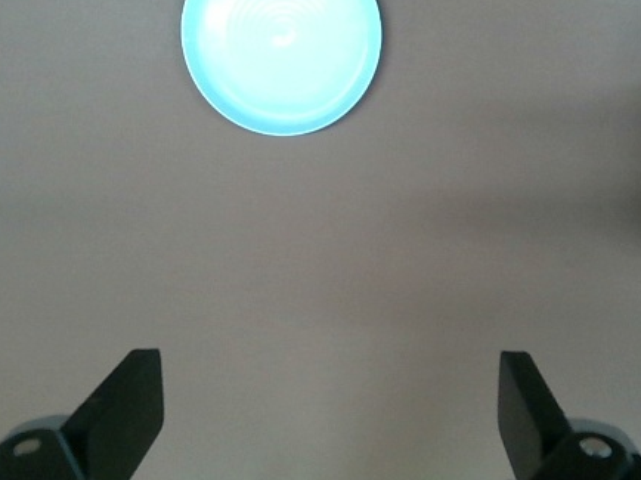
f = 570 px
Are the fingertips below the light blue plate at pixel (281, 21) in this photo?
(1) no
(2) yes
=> 2
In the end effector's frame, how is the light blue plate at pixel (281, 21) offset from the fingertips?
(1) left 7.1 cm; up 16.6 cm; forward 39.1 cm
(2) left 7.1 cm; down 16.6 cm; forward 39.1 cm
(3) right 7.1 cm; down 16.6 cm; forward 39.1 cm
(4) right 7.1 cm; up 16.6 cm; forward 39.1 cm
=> 1
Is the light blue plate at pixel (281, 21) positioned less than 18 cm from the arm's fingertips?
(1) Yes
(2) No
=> 2
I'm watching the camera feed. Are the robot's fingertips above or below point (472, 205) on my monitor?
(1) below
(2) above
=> 1
